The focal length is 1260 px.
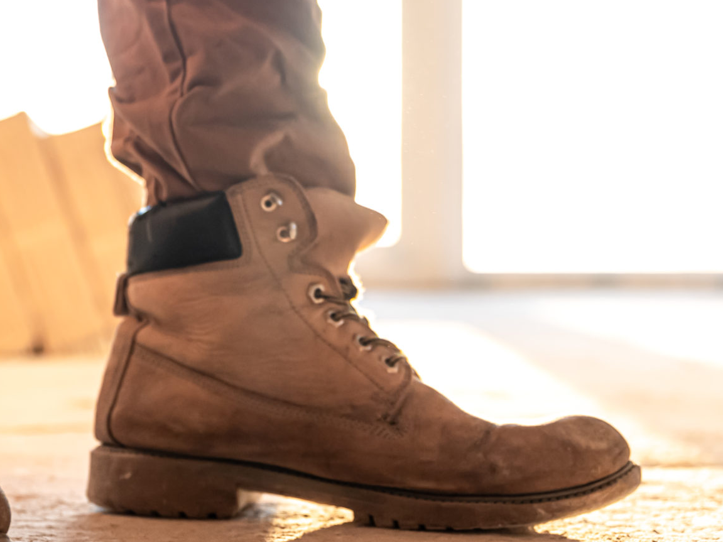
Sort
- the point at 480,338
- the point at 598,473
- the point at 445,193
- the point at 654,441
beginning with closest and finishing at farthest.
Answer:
the point at 598,473
the point at 654,441
the point at 480,338
the point at 445,193

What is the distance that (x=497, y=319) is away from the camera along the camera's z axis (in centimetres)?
297

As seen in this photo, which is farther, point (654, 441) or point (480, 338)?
point (480, 338)

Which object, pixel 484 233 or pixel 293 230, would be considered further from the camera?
pixel 484 233

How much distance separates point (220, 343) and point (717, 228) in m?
3.80

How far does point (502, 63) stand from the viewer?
416cm

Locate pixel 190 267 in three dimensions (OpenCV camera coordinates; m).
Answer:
(-0.11, 0.00, 0.83)

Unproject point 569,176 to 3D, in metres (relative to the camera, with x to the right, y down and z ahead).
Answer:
(0.69, -0.32, 4.17)

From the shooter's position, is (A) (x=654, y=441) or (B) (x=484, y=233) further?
(B) (x=484, y=233)

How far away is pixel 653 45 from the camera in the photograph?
4.26 meters

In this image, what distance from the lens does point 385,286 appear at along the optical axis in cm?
415

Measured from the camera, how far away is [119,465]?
83cm

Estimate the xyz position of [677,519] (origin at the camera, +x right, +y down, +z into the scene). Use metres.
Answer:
(0.20, 0.16, 0.82)

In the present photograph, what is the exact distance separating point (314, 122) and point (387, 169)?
3.14m

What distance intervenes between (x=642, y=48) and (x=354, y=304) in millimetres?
3590

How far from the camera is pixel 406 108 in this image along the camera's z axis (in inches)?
156

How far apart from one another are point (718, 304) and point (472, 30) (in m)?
1.24

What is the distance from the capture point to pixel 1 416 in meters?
1.42

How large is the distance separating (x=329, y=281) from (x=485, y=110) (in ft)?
11.1

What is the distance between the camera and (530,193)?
418cm

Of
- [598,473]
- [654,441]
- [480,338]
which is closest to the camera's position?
[598,473]

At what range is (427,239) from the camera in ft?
13.6

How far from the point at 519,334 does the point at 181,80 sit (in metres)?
1.81
